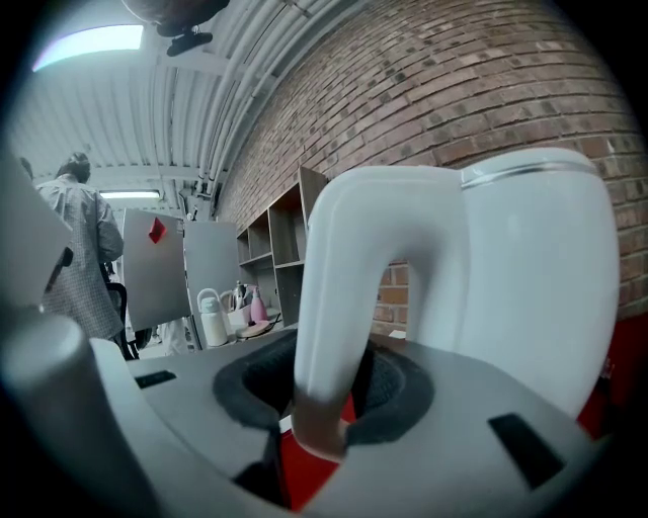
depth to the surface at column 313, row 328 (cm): 6
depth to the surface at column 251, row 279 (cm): 114
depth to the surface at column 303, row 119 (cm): 66
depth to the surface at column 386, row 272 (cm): 44
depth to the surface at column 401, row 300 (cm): 41
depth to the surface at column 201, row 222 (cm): 117
